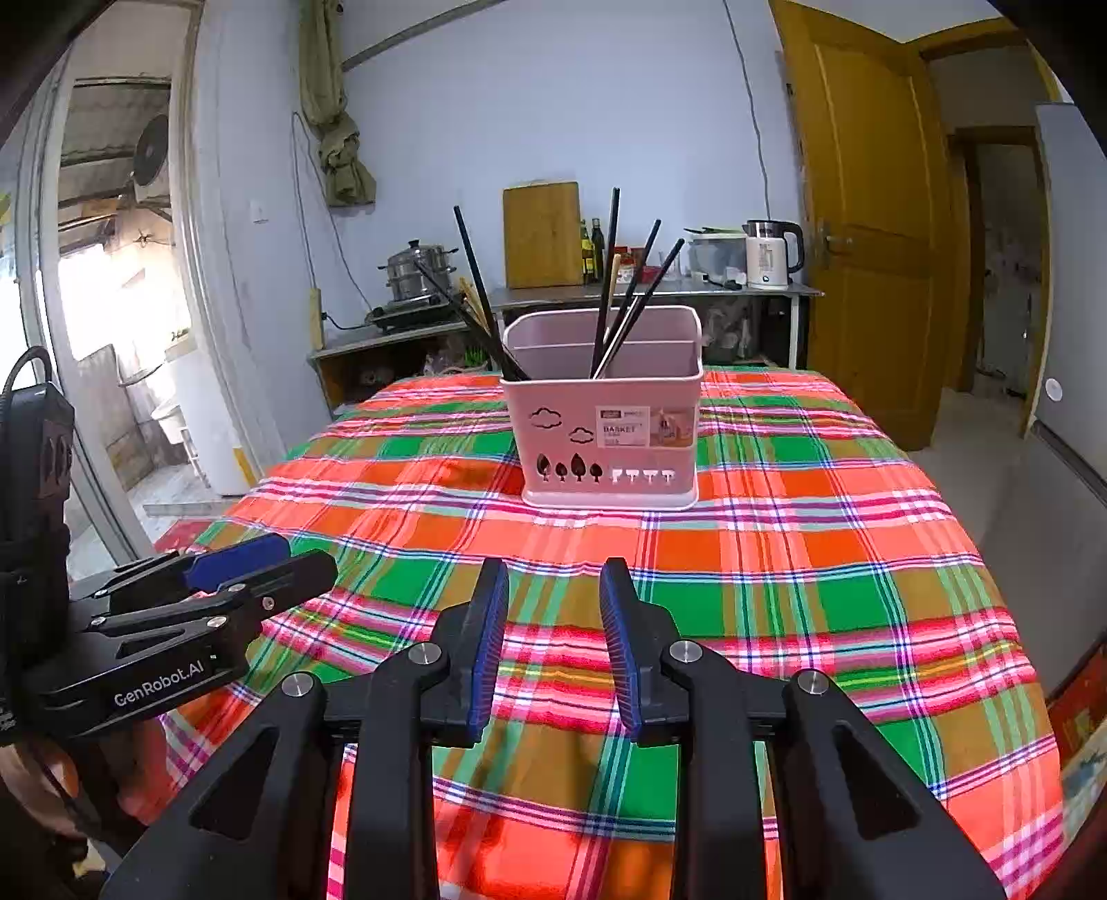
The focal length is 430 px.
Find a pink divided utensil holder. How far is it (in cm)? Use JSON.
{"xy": [613, 442], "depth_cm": 31.2}
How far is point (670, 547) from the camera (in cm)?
28.6
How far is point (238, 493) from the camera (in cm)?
170.8
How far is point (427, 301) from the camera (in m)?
1.343
